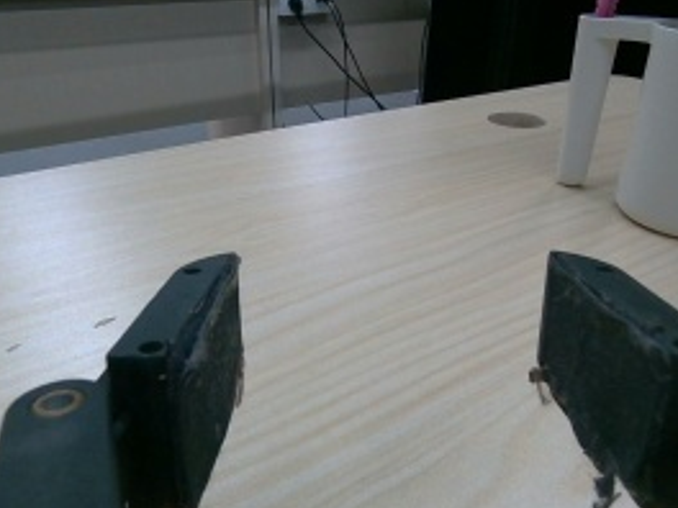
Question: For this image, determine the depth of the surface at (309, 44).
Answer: 157.9 cm

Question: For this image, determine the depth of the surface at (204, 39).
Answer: 144.3 cm

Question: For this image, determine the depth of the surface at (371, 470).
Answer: 16.1 cm

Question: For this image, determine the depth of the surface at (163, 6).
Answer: 135.8 cm

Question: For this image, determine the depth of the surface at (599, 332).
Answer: 8.3 cm

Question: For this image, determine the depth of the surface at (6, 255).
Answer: 27.0 cm

